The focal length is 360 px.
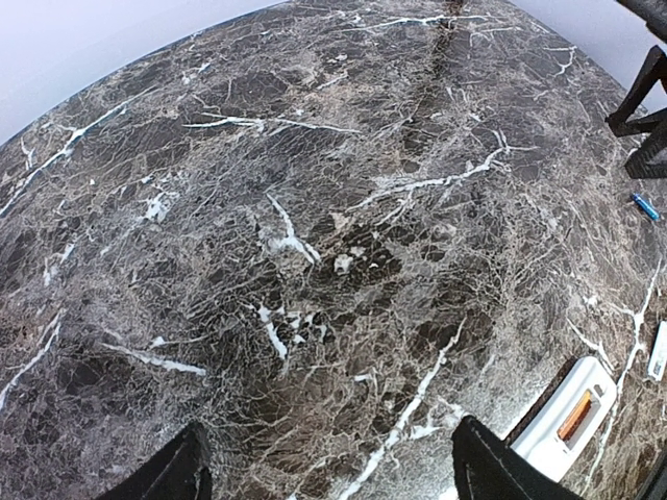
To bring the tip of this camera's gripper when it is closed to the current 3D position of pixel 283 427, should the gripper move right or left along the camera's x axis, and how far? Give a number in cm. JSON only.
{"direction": "left", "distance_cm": 2.8}

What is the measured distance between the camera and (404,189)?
29.0cm

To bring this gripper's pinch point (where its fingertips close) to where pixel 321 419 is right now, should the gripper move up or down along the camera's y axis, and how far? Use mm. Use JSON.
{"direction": "down", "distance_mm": 53}

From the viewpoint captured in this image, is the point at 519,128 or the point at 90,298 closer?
the point at 90,298

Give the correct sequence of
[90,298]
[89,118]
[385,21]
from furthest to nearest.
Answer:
[385,21]
[89,118]
[90,298]

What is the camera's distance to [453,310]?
0.246 m

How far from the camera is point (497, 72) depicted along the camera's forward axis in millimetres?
382

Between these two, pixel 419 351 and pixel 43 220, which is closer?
pixel 419 351

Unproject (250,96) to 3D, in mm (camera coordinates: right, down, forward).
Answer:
(-75, -157, 333)

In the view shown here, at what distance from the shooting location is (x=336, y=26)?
40.2 cm

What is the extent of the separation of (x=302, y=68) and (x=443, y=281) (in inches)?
10.63

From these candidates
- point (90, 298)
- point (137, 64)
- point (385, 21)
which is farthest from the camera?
point (385, 21)

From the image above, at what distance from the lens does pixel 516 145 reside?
323mm

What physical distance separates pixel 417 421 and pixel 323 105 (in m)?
0.287

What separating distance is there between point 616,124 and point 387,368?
0.255m

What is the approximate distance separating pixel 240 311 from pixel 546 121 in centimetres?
39.0

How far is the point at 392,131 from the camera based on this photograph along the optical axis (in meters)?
0.318

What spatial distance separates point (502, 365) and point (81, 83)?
564 mm

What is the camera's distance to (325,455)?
200mm

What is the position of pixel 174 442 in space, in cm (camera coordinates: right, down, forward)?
(-3.8, 4.8, 7.6)

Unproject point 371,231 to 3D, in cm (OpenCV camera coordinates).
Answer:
(3.5, -1.5, 27.0)

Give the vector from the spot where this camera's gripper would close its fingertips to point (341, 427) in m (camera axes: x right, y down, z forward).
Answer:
(0.008, 0.058, 0.116)

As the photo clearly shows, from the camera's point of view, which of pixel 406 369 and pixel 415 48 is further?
pixel 415 48

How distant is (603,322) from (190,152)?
1.314ft

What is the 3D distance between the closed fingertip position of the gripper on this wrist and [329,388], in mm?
132

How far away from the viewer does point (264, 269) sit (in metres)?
0.254

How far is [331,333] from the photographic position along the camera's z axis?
236 millimetres
